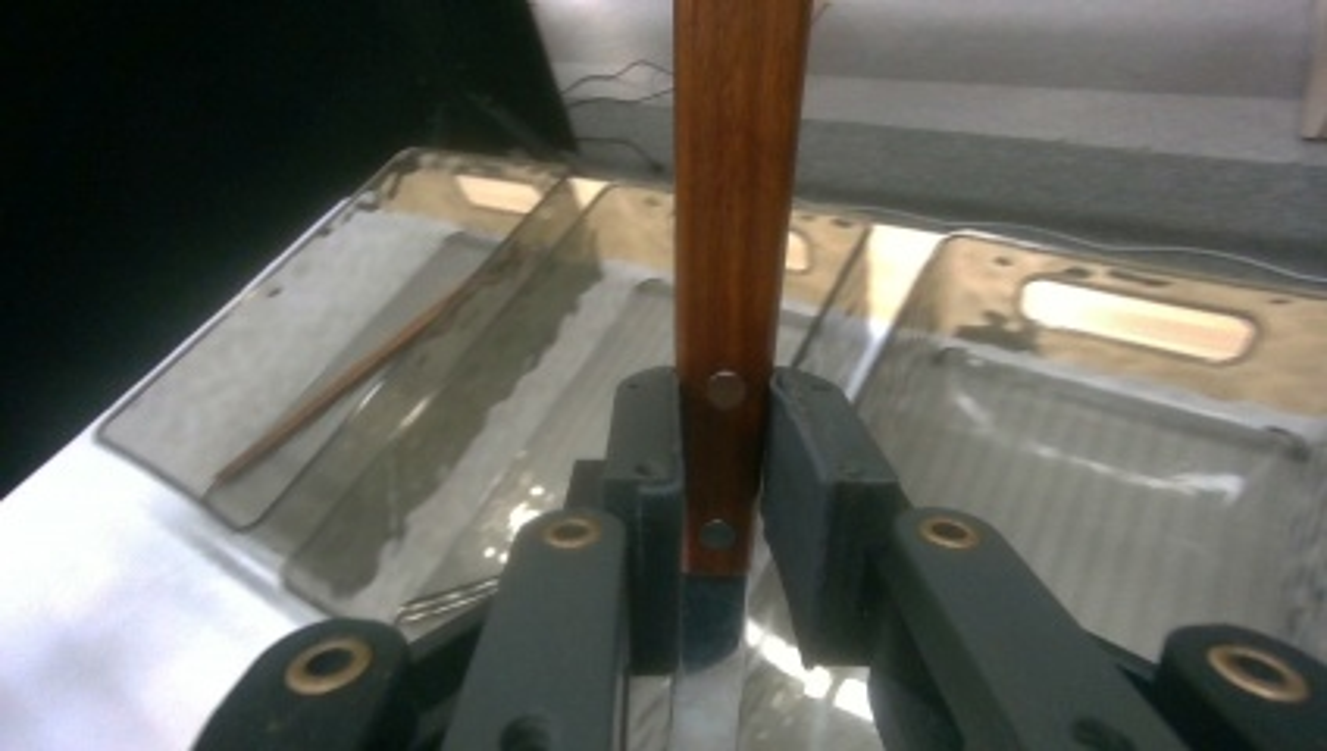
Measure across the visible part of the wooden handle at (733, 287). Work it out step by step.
Actual span: about 1.3 cm
Endpoints: (677, 287), (780, 287)
Span in the image = 780 - 677 = 103 px
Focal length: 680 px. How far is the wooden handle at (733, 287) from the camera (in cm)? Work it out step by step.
Distance from the camera = focal length * actual span / span in the image = 680 * 1.3 / 103 = 8.6 cm
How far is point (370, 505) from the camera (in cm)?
30.3
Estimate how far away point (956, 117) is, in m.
1.596
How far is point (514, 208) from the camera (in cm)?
47.9
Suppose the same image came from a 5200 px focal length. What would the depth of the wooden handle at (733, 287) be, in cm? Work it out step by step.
Distance from the camera = focal length * actual span / span in the image = 5200 * 1.3 / 103 = 65.6 cm
